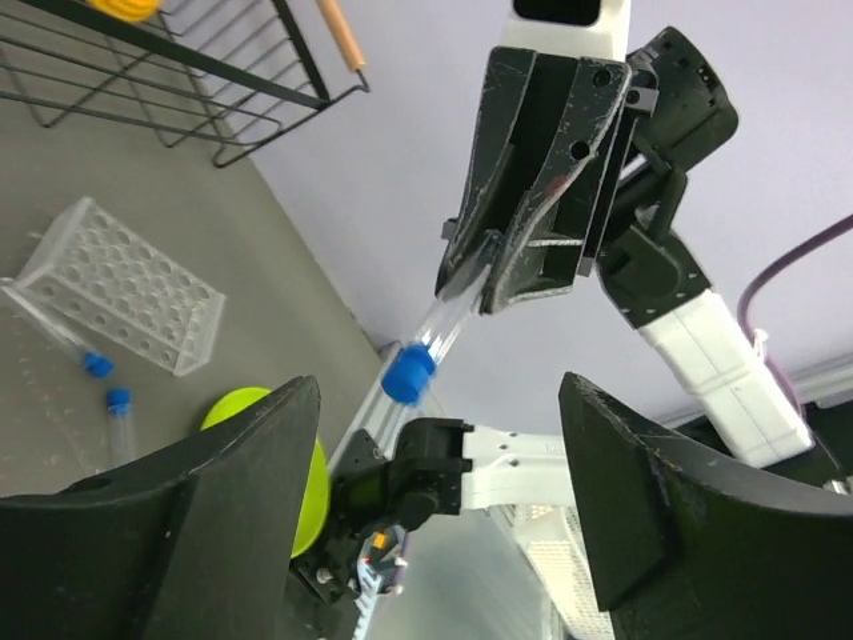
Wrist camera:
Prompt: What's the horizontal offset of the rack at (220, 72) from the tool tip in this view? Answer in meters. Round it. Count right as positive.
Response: -0.17

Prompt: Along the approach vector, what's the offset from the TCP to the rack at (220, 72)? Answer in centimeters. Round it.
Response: 31

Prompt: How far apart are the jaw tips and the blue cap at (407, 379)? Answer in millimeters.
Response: 9

